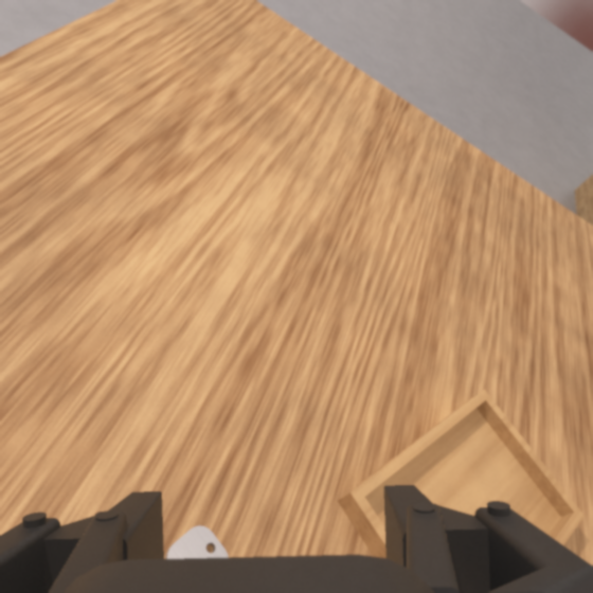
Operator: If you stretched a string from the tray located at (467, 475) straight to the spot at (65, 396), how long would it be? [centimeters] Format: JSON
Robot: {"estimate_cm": 21.0}
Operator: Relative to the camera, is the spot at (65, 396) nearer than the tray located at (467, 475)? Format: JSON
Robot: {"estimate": true}
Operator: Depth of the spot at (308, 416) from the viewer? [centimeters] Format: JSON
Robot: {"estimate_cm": 28.2}
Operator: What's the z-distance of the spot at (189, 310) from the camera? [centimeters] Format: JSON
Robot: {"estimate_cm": 28.7}
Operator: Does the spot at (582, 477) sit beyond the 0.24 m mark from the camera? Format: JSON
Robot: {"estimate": true}
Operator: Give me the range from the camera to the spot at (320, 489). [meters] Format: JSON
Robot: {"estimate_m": 0.260}
